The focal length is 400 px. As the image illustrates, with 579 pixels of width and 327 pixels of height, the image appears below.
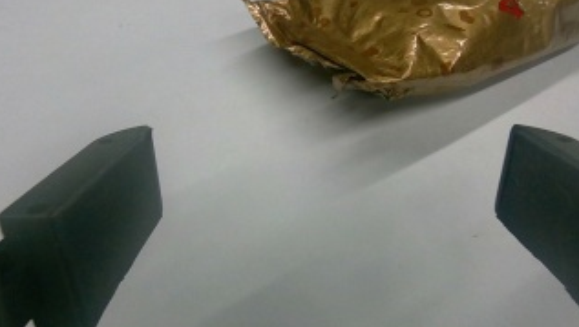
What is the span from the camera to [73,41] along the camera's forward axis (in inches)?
7.98

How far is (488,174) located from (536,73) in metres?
0.066

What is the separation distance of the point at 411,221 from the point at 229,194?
6.6 cm

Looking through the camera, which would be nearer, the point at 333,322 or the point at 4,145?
the point at 333,322

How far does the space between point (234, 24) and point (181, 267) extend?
129 millimetres

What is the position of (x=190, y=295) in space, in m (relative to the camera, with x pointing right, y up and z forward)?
(-0.031, -0.041, 0.125)

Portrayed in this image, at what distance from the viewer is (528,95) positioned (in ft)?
0.550

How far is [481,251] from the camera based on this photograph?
0.422ft

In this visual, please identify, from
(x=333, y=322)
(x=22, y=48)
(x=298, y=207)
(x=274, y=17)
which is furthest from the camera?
(x=22, y=48)

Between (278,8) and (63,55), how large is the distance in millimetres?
111

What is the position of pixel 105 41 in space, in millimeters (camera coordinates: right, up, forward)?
(-93, 62, 202)

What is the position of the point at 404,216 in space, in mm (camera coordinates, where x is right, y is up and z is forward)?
(40, -18, 137)

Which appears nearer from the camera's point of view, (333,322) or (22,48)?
(333,322)

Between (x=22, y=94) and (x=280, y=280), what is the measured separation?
147 millimetres

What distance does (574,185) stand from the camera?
0.073m

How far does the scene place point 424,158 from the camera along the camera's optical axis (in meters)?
0.151

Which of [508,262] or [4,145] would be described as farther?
[4,145]

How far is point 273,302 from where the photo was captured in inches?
4.84

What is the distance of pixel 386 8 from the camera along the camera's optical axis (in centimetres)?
15.3

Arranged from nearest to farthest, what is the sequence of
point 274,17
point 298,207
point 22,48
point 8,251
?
point 8,251 < point 298,207 < point 274,17 < point 22,48

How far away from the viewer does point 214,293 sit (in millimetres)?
125

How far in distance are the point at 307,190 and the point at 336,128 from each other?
1.25 inches

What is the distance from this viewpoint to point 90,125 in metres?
0.169
